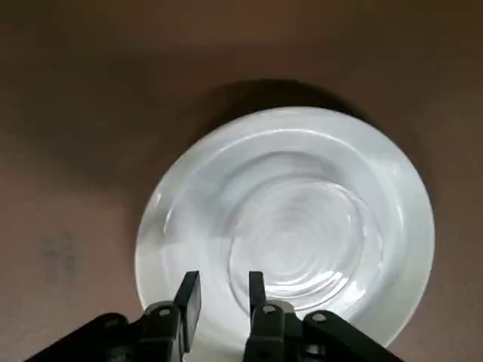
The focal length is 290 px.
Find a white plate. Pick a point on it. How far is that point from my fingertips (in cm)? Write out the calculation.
Where the fingertips would meet: at (226, 284), depth: about 15.6 cm
White plate: at (300, 195), depth: about 18.3 cm
Ahead = object depth - fingertip depth = 18.3 - 15.6 = 2.7 cm
Right of the fingertips: about 4.5 cm
Down from the fingertips: about -4.6 cm
Straight-line distance = sqrt(ahead^2 + right^2 + down^2) = sqrt(2.7^2 + 4.5^2 + (-4.6)^2) = 7.0 cm
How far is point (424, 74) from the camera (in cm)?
18.2
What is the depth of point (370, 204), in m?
0.190
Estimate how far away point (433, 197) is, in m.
0.200
